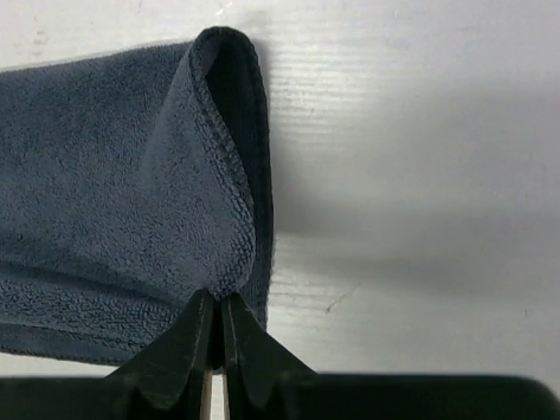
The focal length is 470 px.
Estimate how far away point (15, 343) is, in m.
0.212
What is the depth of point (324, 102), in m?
0.184
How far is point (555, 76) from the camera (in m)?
0.159
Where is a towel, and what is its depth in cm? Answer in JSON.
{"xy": [44, 211], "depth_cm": 18.4}
